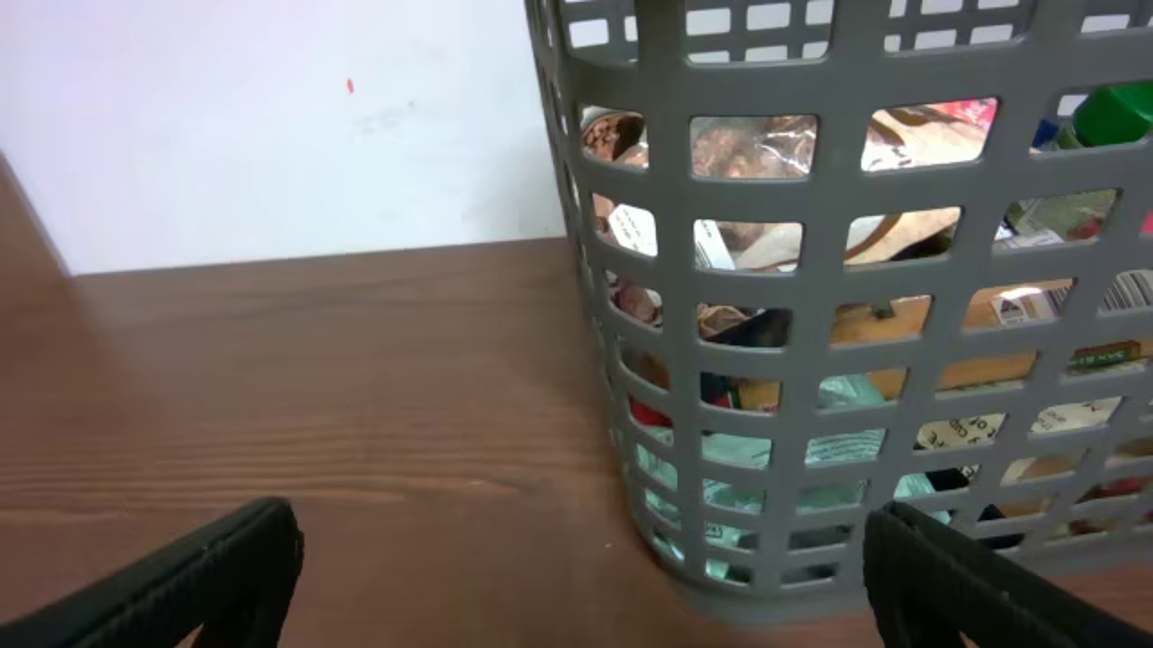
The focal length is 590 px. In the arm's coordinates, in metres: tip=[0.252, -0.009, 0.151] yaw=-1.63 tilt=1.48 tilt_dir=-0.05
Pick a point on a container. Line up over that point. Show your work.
Container: pixel (671, 359)
Where the gripper would land: below the picture
Offset right in the picture ≈ 0.024 m
Offset up in the picture ≈ 0.068 m
Picture right, in the arm's axes = (cos(yaw), sin(yaw)) = (cos(-1.63), sin(-1.63)) = (-0.059, -0.998)
Picture up, in the arm's axes = (-sin(yaw), cos(yaw)) = (0.998, -0.059)
Move = offset right * picture right + offset up * picture up = 0.024 * (-0.059, -0.998) + 0.068 * (0.998, -0.059) = (0.066, -0.028) m
Goal = tip + move = (0.252, -0.009) + (0.066, -0.028) = (0.318, -0.037) m
Length of the move = sqrt(0.066^2 + (-0.028)^2) = 0.072 m
Already lined up (within 0.02 m)? 0.072 >= 0.02, so no
